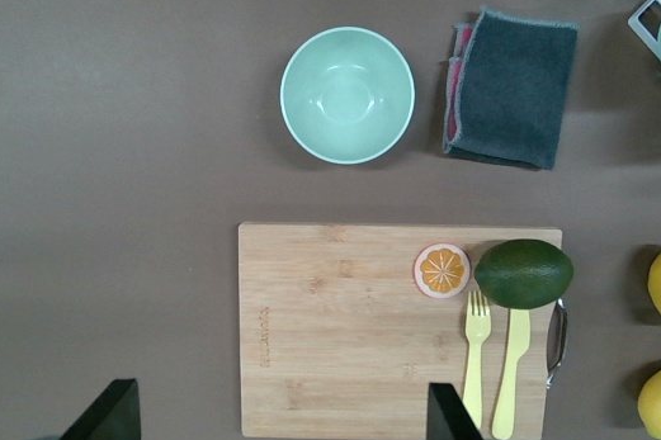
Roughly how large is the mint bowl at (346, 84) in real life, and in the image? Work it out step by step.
Physical span ≈ 12.1 cm
Edge pixels: (347, 27), (347, 164)
Span in pixels = 164 − 27 = 137 px
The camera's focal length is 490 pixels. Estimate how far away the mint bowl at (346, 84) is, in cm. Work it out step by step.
Depth = focal length × physical span ÷ span in pixels = 490 × 12.1 ÷ 137 = 43.3 cm
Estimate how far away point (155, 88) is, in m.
0.494
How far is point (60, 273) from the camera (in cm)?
52.5
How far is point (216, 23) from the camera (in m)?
0.483
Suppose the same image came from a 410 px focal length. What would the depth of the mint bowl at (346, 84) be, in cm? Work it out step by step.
Depth = focal length × physical span ÷ span in pixels = 410 × 12.1 ÷ 137 = 36.2 cm
